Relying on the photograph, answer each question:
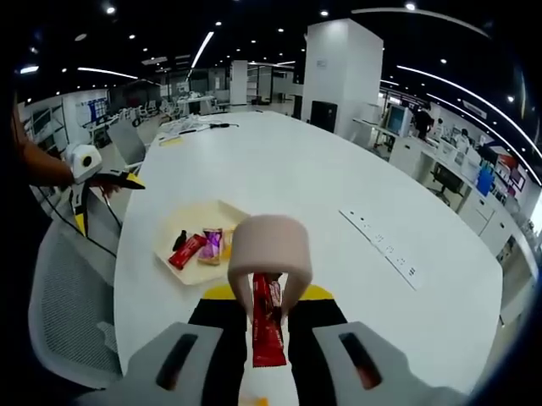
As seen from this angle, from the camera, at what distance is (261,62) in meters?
5.256

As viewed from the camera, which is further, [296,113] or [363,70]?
[296,113]

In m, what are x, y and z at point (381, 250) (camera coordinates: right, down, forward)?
(0.265, 0.108, 0.352)

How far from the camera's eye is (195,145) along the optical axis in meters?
0.831

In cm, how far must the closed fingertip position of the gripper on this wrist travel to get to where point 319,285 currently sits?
20.1

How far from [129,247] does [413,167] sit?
8.257 ft

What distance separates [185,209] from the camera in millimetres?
391

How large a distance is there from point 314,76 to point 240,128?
2525 millimetres

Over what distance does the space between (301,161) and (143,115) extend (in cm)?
704.7

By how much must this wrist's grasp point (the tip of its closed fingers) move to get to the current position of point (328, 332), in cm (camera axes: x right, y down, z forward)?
(1.1, -0.8, -7.6)

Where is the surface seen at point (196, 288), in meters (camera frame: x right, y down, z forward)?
(-0.125, 0.146, 0.270)

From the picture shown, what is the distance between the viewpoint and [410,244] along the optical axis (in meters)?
0.364

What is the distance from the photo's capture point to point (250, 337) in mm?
216

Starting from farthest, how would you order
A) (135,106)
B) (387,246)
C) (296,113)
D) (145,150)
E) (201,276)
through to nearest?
(135,106) → (296,113) → (145,150) → (387,246) → (201,276)

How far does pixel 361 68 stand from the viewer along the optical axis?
202.2cm

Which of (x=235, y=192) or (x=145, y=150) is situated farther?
(x=145, y=150)

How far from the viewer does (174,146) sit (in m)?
0.820

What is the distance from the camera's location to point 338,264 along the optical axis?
327mm

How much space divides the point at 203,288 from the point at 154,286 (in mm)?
100

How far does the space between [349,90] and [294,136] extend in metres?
2.182

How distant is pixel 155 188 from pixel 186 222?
24.1 cm

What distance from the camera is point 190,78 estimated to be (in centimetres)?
491.3

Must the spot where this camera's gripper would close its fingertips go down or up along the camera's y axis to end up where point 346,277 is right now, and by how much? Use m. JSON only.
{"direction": "down", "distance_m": 0.084}

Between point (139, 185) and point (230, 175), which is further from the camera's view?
point (230, 175)

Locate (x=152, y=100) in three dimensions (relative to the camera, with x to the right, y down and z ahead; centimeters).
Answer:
(-432.8, -390.0, 473.5)

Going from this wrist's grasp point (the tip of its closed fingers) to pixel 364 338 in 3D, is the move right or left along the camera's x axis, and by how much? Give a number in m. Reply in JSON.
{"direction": "right", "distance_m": 0.024}

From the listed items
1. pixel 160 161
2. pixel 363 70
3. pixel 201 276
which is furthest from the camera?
pixel 363 70
